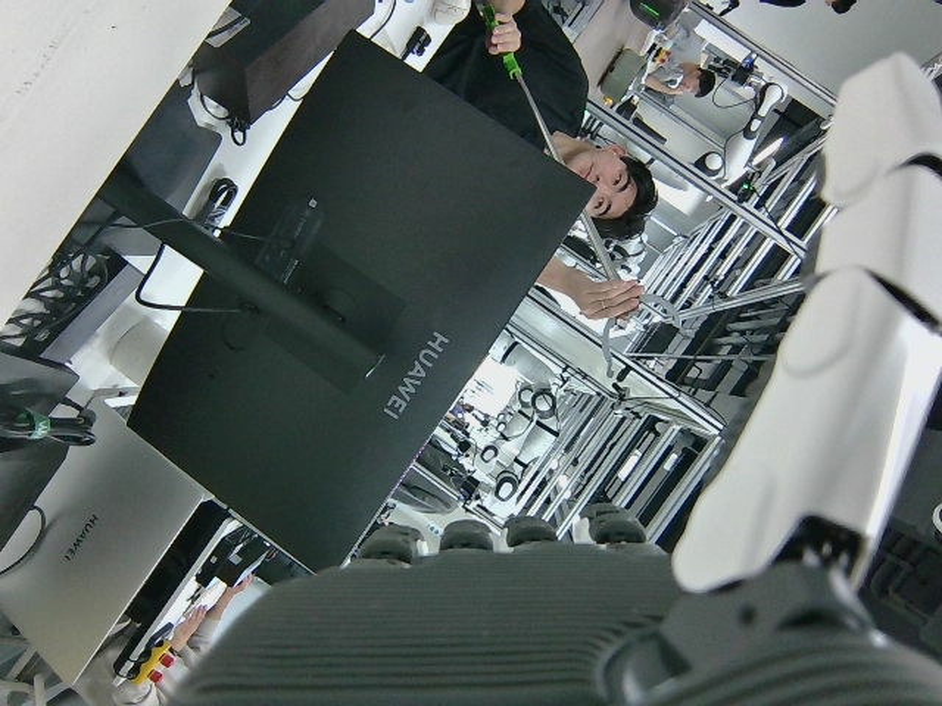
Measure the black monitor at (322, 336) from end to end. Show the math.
Actual span ≈ 52.4 cm
Opposite edges: (217, 496), (472, 109)
Apparent span = √((472 − 217)² + (496 − 109)²) = 463 px
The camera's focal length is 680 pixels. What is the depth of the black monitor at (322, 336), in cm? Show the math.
Distance = focal length × actual span ÷ apparent span = 680 × 52.4 ÷ 463 = 77.0 cm
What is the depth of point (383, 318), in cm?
73.0
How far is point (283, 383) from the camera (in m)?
0.76
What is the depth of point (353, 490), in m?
0.76
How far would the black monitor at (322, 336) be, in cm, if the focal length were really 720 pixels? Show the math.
Distance = focal length × actual span ÷ apparent span = 720 × 52.4 ÷ 463 = 81.5 cm
